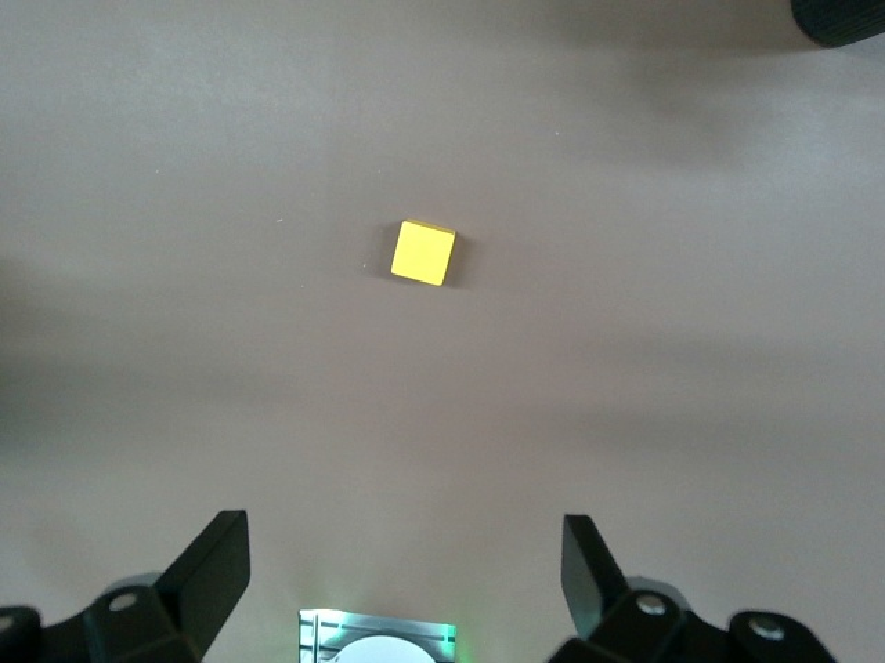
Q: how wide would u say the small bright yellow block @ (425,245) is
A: Approx. 4.8 centimeters.
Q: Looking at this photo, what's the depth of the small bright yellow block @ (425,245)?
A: Approx. 49.3 centimeters.
